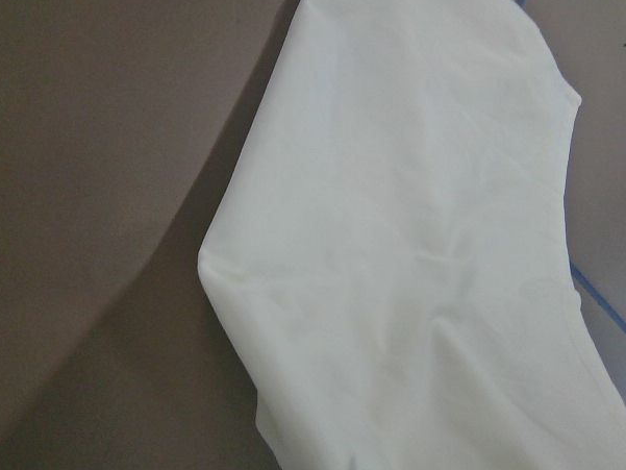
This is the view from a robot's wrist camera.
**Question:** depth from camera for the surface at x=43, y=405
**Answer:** I'd say 20.8cm.

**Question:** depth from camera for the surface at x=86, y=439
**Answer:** I'd say 21.6cm.

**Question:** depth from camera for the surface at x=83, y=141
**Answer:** I'd say 22.7cm.

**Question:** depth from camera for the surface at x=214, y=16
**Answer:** I'd say 27.0cm.

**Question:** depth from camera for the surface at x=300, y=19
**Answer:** I'd say 30.3cm.

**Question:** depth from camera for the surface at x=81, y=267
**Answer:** I'd say 22.1cm.

